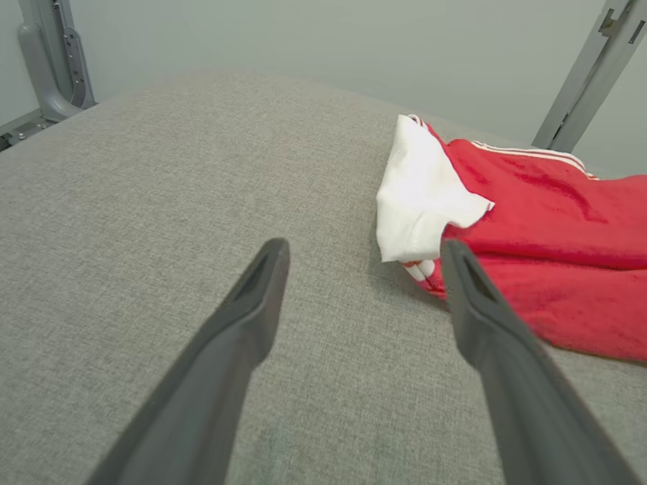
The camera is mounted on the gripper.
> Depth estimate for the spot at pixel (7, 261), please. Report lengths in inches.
approx. 8.0 in
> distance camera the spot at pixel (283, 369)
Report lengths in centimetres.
approx. 17.7 cm
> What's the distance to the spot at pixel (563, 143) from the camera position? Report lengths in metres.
approx. 0.660 m
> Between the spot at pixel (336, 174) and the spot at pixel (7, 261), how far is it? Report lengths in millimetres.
approx. 203 mm
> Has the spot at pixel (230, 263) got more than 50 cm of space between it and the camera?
no
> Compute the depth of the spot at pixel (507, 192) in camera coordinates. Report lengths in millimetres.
approx. 272 mm
